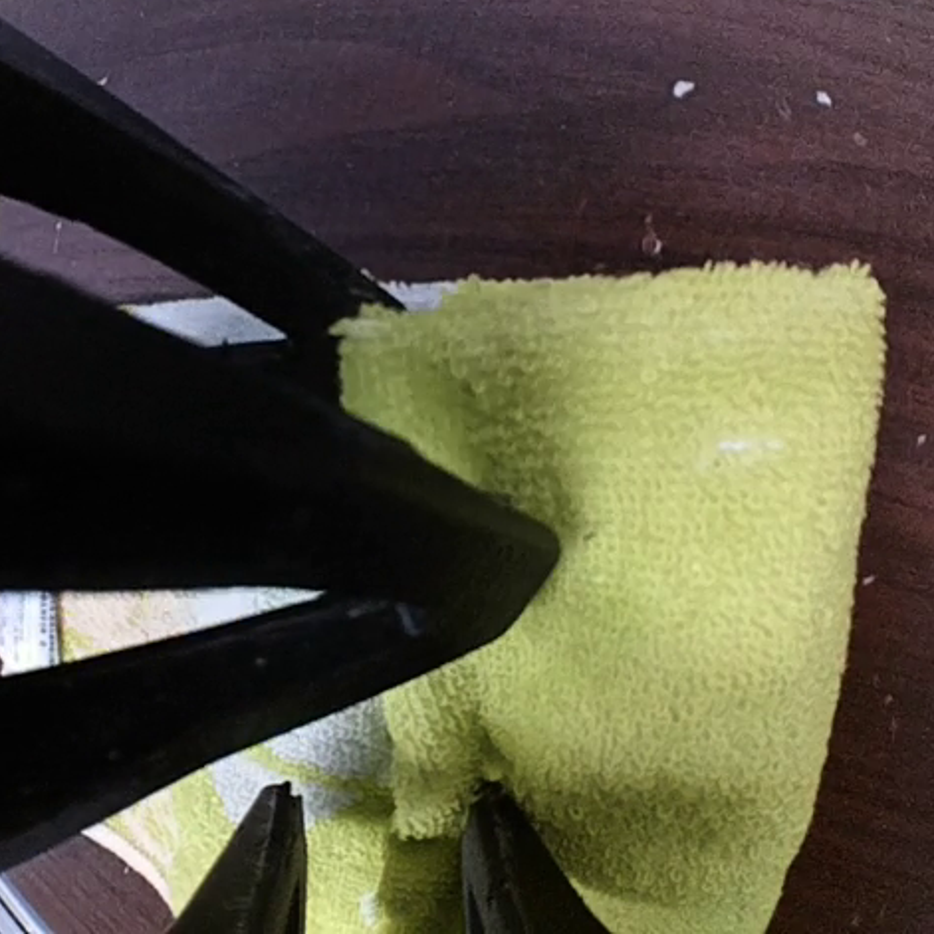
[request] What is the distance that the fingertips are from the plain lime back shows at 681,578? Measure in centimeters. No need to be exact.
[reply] 6 cm
